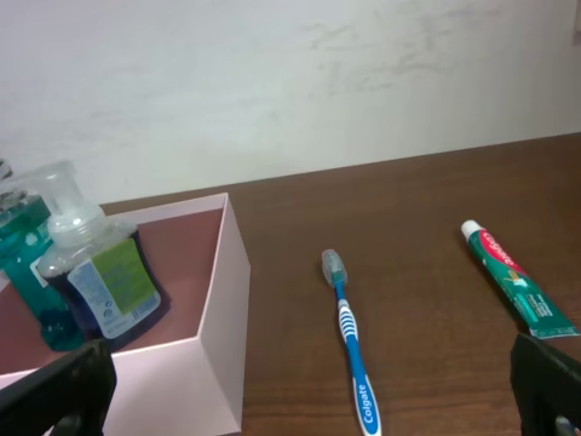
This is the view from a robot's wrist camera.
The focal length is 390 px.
- Suppose a robot must pull the blue bottle seen at (x=12, y=236), not push it, so it ends up further off-centre in the image. Which side of the blue bottle seen at (x=12, y=236) should the gripper hold, left or right?
a) left
b) right
- a
- Would the blue bottle seen at (x=12, y=236) be on the left or right hand side of a person looking over the camera's shoulder?
a) right
b) left
- b
